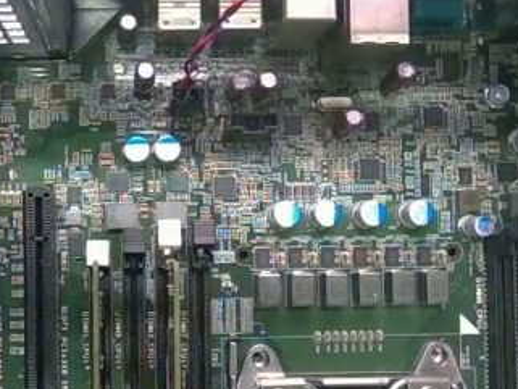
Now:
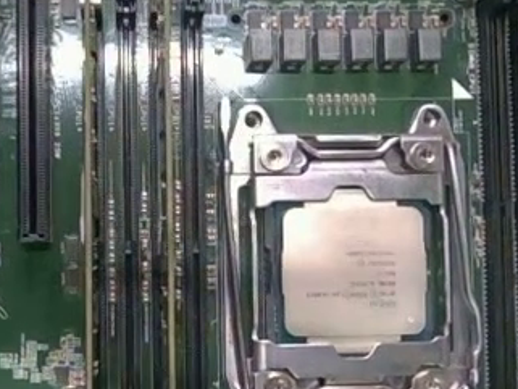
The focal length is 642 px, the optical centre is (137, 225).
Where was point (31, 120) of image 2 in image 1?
[39, 369]
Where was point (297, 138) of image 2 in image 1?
[304, 381]
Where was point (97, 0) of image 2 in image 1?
[105, 262]
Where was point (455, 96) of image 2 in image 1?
[463, 331]
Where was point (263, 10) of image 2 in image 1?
[271, 246]
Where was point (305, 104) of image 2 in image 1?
[312, 341]
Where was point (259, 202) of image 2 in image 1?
out of view
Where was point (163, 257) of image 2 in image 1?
out of view
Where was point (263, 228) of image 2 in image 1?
out of view
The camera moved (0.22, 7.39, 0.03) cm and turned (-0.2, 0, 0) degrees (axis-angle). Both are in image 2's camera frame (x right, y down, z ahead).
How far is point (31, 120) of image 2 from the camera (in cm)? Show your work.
Match in image 1: (39, 369)
Lens distortion: small
Without the rotation = (39, 369) rotated by (0.2, 0, 0) degrees = (39, 367)
Parallax in y = 367 - 120 = 247 px
Pixels from centre = 367 - 225 = 142 px
Depth = (focal length · move down - pixels from centre · move ahead) / parallax = (642 · 7.39 - 142 · 0.03) / 247 = (4744.38 - 4.26) / 247 = 4740.12 / 247 = 19.2 cm
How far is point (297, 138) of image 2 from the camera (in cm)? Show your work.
Match in image 1: (304, 381)
Lens distortion: small
Without the rotation = (304, 381) rotated by (0.2, 0, 0) degrees = (304, 379)
Parallax in y = 379 - 138 = 241 px
Pixels from centre = 379 - 225 = 154 px
Depth = (focal length · move down - pixels from centre · move ahead) / parallax = (642 · 7.39 - 154 · 0.03) / 241 = (4744.38 - 4.62) / 241 = 4739.76 / 241 = 19.7 cm
